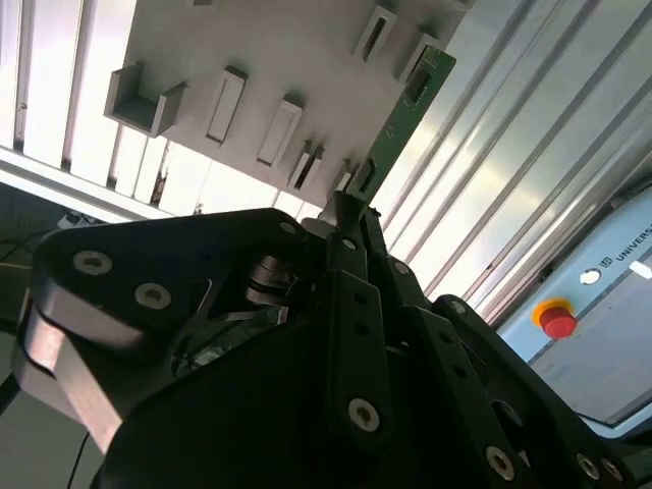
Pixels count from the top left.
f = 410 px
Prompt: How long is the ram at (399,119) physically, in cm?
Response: ~6.3 cm

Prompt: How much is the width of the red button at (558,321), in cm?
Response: ~2.8 cm

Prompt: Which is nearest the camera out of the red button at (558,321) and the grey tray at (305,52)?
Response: the grey tray

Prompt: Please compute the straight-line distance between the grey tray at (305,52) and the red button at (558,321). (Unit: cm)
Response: ~31.6 cm

